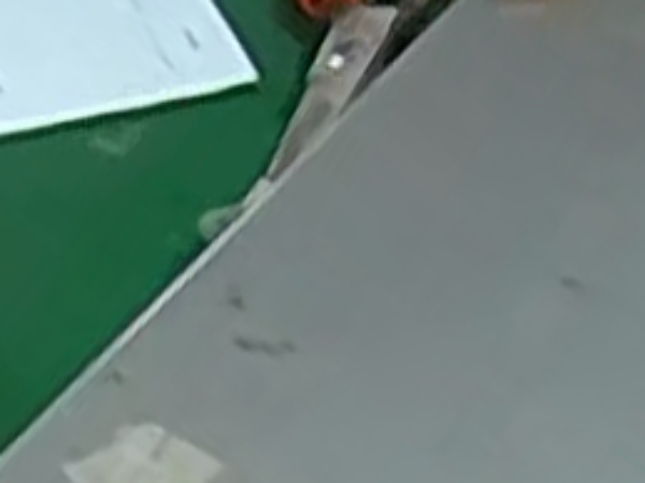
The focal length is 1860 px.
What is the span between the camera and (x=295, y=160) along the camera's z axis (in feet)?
1.675

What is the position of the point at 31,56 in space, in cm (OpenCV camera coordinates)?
(-8.6, -5.5, 55.9)

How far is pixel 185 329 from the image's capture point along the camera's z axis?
0.449 m

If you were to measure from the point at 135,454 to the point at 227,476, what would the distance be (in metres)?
0.021

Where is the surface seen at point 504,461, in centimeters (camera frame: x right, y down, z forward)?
(4.2, 5.1, 42.7)

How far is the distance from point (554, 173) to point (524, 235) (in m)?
0.030

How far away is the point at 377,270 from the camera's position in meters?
0.469

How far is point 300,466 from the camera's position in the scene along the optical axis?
0.423 m

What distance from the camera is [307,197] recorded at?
1.597 feet

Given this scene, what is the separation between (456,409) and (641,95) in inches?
5.14

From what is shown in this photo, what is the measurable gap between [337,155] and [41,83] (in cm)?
10.2

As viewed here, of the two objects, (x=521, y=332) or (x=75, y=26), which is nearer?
(x=521, y=332)

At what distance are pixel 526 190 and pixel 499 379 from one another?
0.234ft

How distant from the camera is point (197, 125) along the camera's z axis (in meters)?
0.546

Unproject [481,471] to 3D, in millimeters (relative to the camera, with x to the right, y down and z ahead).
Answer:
(37, 53, 425)

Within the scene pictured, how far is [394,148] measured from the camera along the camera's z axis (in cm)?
51.0

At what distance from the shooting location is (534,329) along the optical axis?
45.9cm

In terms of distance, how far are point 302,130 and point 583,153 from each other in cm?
8.0

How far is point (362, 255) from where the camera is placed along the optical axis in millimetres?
473
